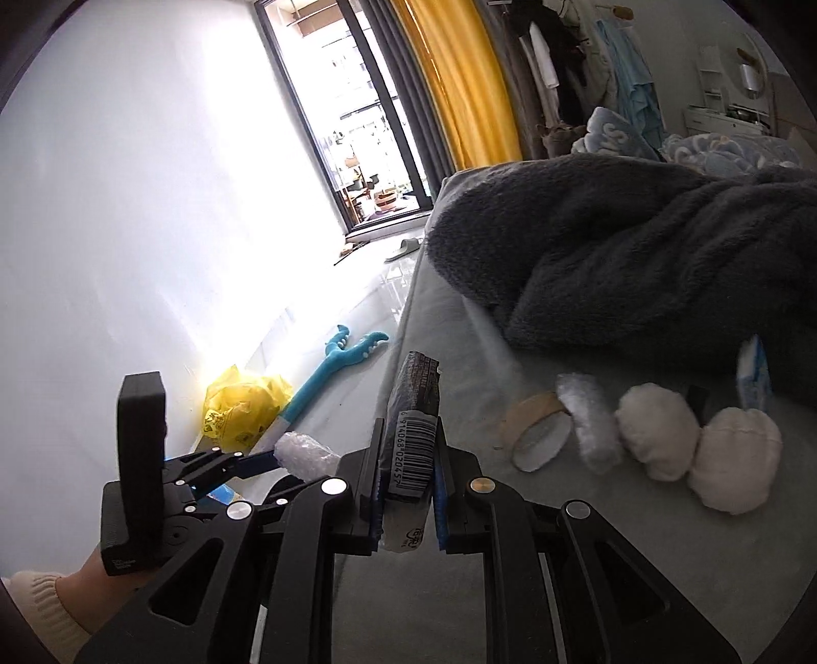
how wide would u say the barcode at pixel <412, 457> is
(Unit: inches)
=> 0.5 in
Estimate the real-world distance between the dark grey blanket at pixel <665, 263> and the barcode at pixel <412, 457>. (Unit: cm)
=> 22.5 cm
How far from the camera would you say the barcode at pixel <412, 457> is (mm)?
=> 94 mm
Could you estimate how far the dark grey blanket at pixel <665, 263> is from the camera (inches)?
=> 6.7 in
